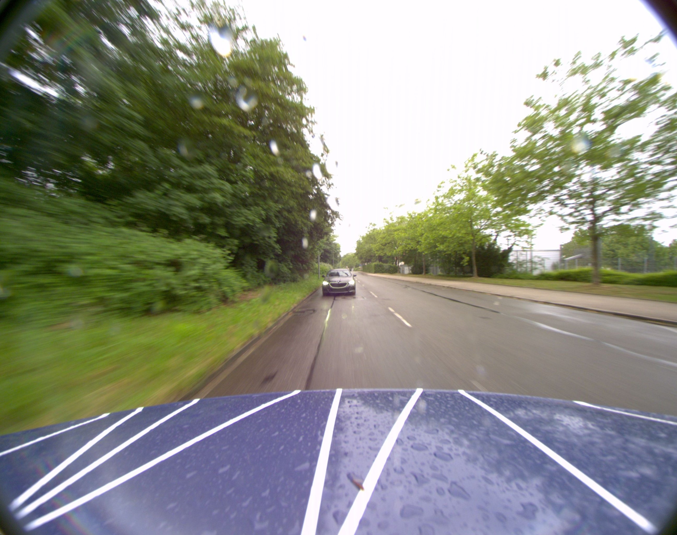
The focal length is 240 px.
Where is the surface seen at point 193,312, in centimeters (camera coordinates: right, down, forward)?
(-369, 106, 601)

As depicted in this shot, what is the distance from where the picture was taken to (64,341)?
3.96 metres

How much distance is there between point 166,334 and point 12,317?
7.68 feet

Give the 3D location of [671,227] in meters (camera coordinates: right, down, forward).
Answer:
(16.06, -2.05, 11.49)

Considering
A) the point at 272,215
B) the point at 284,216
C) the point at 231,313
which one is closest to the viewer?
the point at 231,313

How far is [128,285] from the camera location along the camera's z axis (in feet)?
16.7

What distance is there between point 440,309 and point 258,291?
8.80 m

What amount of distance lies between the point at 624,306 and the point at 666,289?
6.13 metres

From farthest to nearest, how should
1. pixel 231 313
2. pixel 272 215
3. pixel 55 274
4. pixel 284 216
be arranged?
1. pixel 284 216
2. pixel 272 215
3. pixel 231 313
4. pixel 55 274

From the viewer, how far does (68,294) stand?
4501 mm

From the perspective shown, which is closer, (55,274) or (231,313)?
(55,274)

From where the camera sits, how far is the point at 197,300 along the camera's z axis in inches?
249

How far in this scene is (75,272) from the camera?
447 centimetres

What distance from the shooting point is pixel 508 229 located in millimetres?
21076

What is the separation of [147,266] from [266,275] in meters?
8.86

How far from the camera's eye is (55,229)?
520 cm

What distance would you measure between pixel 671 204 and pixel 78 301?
2279cm

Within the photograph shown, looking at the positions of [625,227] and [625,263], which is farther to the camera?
[625,263]

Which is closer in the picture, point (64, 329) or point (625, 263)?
point (64, 329)

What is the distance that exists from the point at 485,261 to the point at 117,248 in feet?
89.6

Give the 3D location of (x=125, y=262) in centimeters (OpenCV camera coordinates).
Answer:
(-463, -16, 513)

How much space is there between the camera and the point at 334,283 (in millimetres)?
12774

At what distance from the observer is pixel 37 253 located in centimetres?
445
